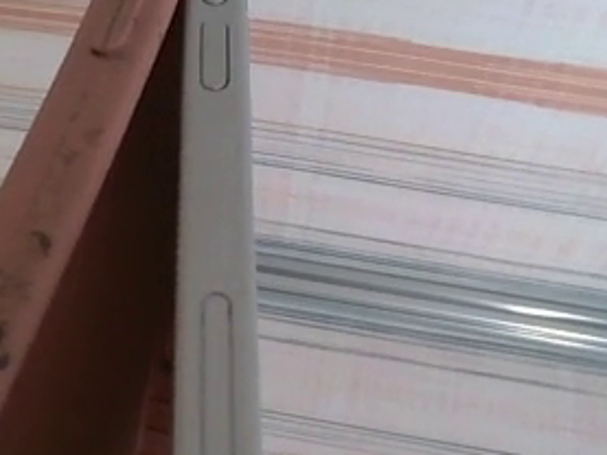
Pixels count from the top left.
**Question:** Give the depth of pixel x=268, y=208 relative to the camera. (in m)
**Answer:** 0.780 meters

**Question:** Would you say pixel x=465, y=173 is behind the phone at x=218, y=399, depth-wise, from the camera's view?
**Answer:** yes

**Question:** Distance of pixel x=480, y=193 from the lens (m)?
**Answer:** 0.719 meters

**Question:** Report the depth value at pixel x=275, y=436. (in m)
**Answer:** 0.778 meters

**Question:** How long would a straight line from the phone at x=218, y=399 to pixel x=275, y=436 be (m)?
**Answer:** 0.722 meters

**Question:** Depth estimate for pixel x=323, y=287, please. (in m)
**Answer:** 0.839 meters

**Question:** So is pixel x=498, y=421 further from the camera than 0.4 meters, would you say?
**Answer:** yes

